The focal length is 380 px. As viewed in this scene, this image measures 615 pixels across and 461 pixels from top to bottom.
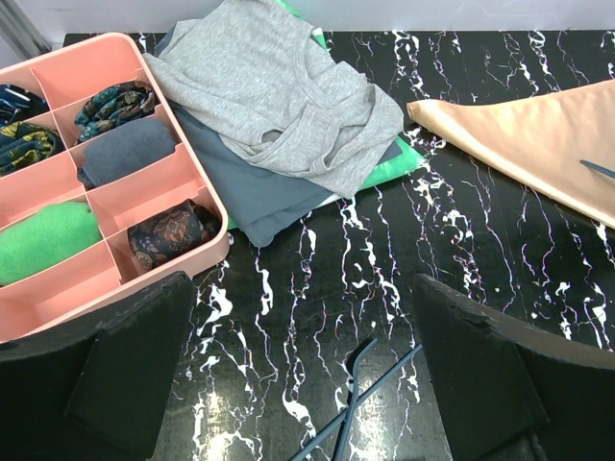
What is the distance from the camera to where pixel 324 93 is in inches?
18.06

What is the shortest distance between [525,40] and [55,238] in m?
0.698

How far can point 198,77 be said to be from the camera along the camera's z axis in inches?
18.19

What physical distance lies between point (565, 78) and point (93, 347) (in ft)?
2.289

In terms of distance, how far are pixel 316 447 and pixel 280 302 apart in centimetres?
15.2

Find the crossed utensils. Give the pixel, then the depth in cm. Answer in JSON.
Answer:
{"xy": [357, 399], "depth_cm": 39.1}

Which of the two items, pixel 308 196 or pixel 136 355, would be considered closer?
pixel 136 355

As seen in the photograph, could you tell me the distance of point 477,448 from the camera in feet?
0.315

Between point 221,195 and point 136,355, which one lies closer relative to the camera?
point 136,355

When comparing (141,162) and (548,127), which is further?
(548,127)

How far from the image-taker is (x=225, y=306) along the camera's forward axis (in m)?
0.419

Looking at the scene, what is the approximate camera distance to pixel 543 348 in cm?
7.7

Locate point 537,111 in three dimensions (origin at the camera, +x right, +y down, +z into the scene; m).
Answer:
(0.328, -0.175, 0.531)

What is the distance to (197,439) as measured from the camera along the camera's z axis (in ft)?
1.219

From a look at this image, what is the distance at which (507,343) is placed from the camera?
82 millimetres

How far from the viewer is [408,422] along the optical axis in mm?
385

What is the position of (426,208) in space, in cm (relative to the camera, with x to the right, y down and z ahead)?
(14.8, -3.2, 47.3)

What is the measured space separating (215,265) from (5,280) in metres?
0.199
